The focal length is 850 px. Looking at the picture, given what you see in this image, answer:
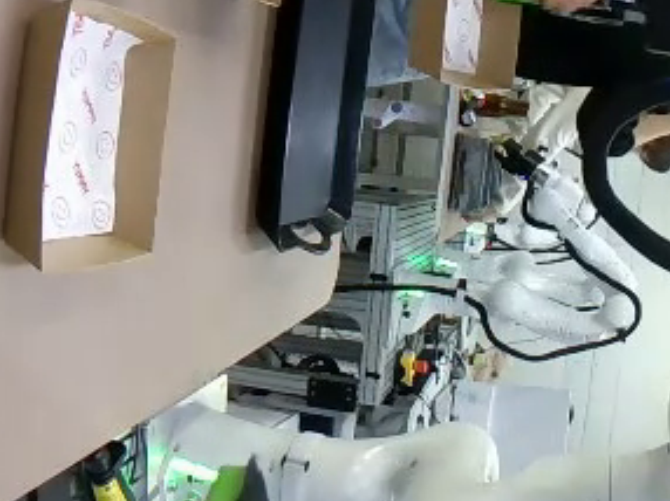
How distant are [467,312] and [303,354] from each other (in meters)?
0.671

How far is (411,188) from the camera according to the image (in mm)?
2789

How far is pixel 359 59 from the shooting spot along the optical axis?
1.036m

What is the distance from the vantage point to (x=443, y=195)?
2697 millimetres

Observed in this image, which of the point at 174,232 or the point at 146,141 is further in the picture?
the point at 174,232

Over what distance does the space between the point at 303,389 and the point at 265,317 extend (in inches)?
70.15

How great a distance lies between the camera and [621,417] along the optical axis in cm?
453.6

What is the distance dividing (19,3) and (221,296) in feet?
1.269

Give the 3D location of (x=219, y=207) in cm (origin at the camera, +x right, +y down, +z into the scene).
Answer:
(-10.1, -3.6, 73.3)

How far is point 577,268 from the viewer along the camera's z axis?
275.1 cm

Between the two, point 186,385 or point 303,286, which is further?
point 303,286

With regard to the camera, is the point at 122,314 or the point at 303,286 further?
the point at 303,286

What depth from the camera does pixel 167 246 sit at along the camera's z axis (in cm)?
63.9

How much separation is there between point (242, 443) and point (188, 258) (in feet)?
1.368

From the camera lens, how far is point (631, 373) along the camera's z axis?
4.577 metres

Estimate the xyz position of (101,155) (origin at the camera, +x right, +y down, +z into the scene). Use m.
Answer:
(-0.151, -0.058, 0.531)

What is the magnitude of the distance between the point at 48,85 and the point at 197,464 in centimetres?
68.4

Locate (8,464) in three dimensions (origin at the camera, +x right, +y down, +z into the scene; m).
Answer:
(-0.192, 0.123, 0.458)

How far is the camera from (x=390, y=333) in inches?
102.58

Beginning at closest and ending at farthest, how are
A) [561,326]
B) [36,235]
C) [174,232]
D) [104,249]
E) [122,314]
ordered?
[36,235] → [104,249] → [122,314] → [174,232] → [561,326]

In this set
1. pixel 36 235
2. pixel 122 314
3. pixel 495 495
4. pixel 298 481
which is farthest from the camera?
pixel 298 481

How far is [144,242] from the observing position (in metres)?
0.554

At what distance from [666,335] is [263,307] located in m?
4.226
